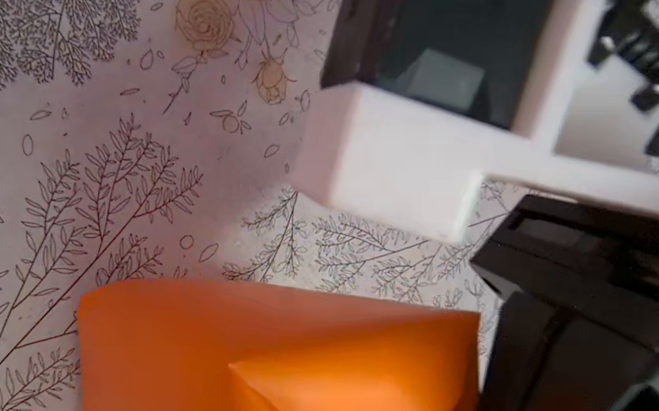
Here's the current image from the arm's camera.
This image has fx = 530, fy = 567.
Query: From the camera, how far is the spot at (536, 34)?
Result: 9.5 cm.
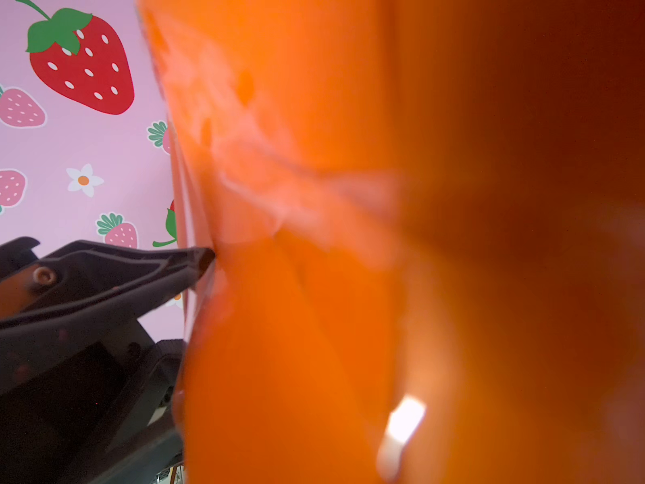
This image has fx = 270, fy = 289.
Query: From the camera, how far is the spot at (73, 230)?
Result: 53.3 cm.
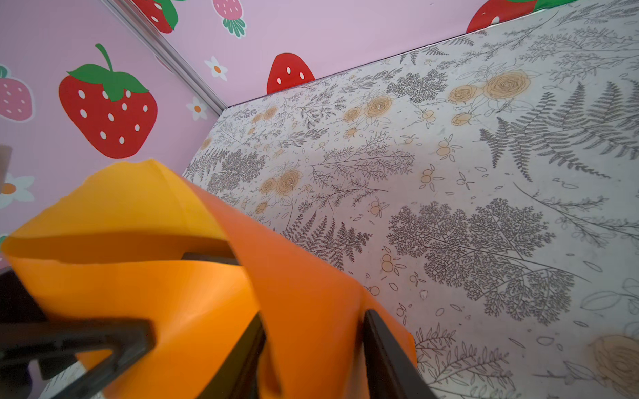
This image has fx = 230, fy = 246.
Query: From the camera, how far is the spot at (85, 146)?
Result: 47.8 cm.
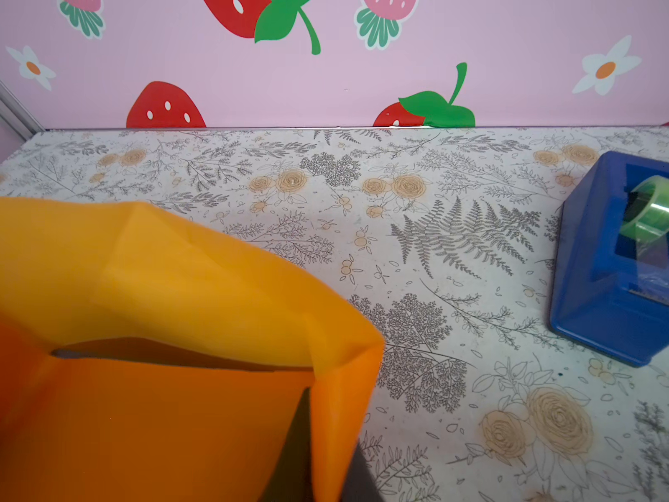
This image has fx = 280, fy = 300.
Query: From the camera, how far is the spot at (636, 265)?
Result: 20.8 cm.
